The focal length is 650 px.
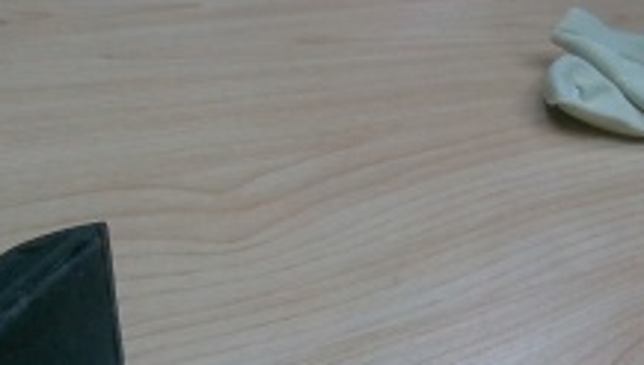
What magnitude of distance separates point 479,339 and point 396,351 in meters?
0.024

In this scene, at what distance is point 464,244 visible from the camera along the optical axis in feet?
0.673

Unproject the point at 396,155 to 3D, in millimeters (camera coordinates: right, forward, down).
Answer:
(29, 245, -10)

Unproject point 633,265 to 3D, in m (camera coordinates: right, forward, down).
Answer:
(0.102, 0.203, 0.027)

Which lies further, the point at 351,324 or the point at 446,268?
the point at 446,268

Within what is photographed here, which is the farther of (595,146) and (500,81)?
(500,81)

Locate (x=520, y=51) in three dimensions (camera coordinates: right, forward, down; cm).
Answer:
(10.5, 34.0, -6.9)

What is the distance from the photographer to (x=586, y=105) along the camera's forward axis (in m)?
0.271

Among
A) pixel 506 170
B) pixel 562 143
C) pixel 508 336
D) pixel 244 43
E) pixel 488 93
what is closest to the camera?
pixel 508 336

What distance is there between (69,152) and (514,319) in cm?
15.9

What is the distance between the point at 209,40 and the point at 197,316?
0.587 feet

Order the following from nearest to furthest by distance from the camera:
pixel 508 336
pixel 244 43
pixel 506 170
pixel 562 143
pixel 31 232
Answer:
pixel 508 336 < pixel 31 232 < pixel 506 170 < pixel 562 143 < pixel 244 43

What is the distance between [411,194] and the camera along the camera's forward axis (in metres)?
0.225

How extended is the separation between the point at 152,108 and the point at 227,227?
80 millimetres

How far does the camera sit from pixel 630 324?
7.10 inches

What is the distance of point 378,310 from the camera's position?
0.179 meters

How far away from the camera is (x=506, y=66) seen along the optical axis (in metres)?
0.322

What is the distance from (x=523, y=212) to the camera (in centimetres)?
22.2

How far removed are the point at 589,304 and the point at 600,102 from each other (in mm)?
127

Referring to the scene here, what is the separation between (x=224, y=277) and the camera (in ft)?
0.609

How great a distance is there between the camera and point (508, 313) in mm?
181

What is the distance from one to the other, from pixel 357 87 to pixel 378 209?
0.088 m

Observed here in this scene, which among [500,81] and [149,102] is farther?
[500,81]
